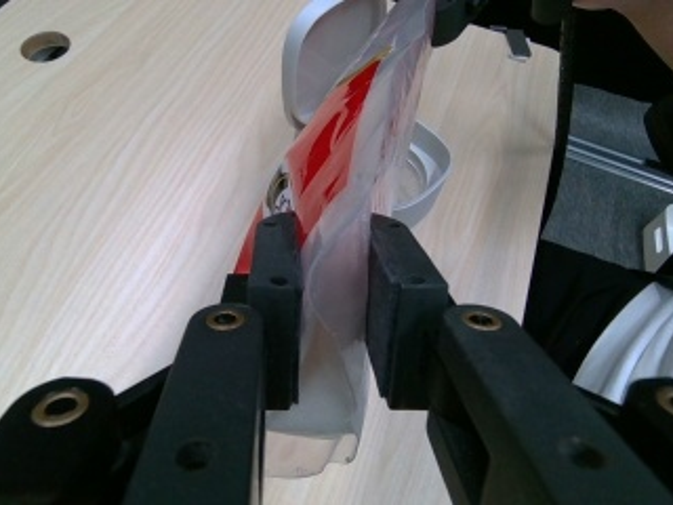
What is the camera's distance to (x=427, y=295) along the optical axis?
8.4cm

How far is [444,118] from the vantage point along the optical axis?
18.07 inches

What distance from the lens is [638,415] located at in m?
0.064

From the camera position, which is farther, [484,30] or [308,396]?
[484,30]

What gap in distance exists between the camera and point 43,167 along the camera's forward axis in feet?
1.223

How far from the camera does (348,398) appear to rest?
105mm

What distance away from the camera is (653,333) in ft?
1.331

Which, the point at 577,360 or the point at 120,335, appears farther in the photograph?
the point at 577,360

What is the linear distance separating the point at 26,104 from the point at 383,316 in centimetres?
46.2

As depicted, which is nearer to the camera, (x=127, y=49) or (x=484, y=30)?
(x=127, y=49)

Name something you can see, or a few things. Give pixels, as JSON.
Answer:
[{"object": "bag", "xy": [356, 135]}]

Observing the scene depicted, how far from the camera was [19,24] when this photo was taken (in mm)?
459

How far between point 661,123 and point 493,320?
1.426ft

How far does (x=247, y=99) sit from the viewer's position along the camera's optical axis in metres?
0.441

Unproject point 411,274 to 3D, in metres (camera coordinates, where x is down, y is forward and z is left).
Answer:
(0.004, 0.087, -0.014)

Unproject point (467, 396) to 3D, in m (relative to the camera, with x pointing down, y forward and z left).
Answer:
(0.021, 0.068, -0.019)

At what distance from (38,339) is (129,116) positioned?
0.219 metres

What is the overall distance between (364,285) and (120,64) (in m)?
0.456
